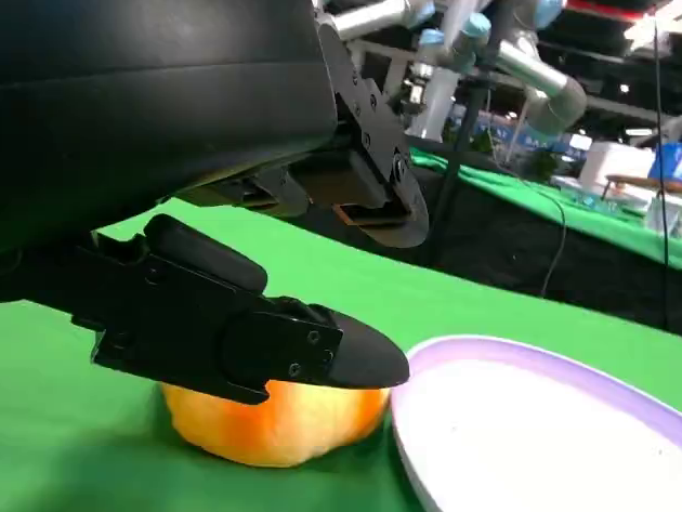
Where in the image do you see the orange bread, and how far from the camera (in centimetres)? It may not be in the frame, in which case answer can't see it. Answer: (277, 419), 15.2 cm
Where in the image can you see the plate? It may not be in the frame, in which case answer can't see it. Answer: (555, 369)
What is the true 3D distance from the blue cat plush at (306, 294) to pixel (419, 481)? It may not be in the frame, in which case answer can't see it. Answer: can't see it
